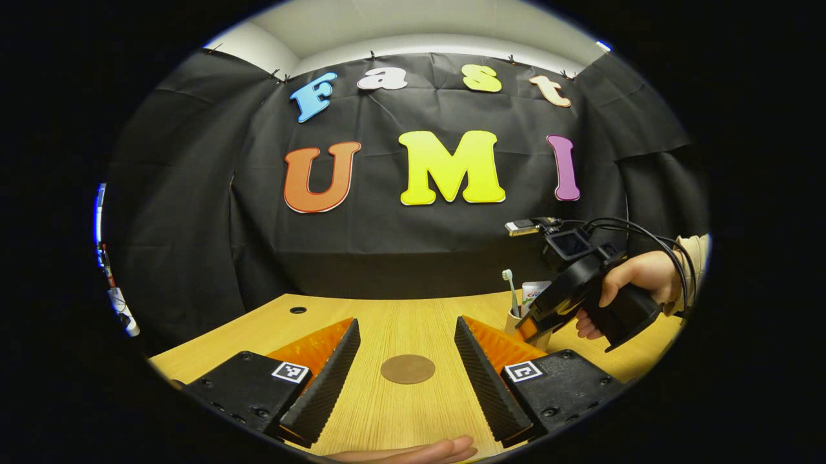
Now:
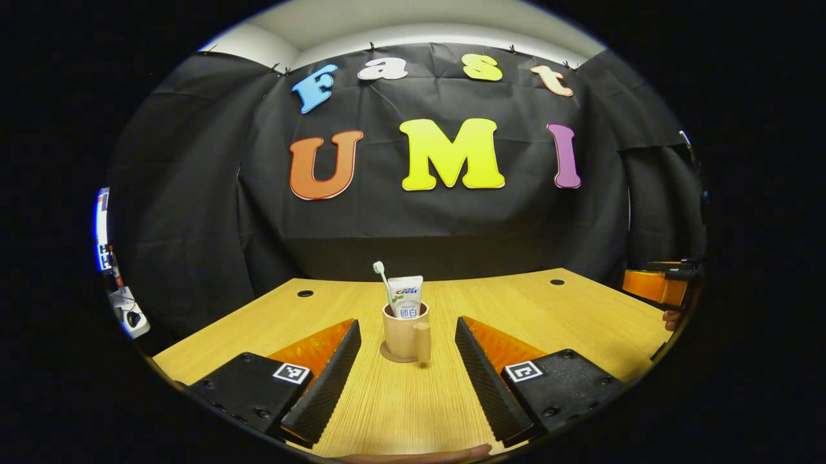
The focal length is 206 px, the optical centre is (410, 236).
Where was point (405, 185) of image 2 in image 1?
[403, 200]
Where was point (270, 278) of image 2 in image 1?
[261, 292]
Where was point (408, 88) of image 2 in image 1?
[408, 99]
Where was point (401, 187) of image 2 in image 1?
[399, 202]
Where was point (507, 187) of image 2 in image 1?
[507, 201]
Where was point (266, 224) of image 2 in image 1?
[258, 236]
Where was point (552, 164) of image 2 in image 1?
[551, 177]
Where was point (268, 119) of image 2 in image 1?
[265, 126]
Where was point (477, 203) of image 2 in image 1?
[477, 218]
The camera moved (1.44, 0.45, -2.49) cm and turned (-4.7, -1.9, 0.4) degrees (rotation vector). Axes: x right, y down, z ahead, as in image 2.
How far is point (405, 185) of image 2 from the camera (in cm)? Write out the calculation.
In image 1: (403, 200)
Lens distortion: small
With the camera's turn undone = (403, 200) rotated by (4.7, 1.9, -0.4) degrees = (409, 182)
Disparity in x = 409 - 405 = 4 px, too small to triangulate
Estimated depth: about 64.4 cm
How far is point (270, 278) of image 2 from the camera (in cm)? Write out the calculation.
In image 1: (261, 292)
Lens distortion: too large to triangulate
Estimated depth: about 64.6 cm
